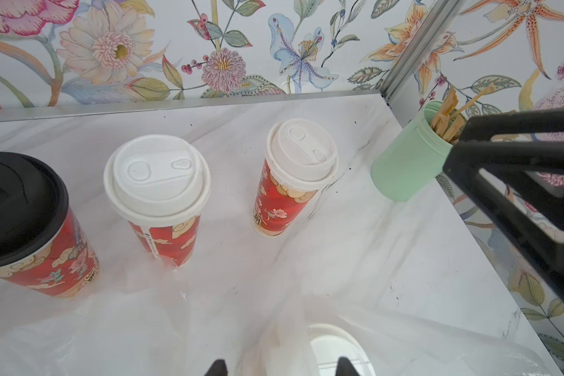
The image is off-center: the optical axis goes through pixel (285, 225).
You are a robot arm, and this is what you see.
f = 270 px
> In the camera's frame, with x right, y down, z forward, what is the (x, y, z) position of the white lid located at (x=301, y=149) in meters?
(0.020, -0.074, 0.293)
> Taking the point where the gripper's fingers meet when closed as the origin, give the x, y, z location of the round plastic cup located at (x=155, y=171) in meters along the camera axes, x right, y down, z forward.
(-0.111, -0.092, 0.138)
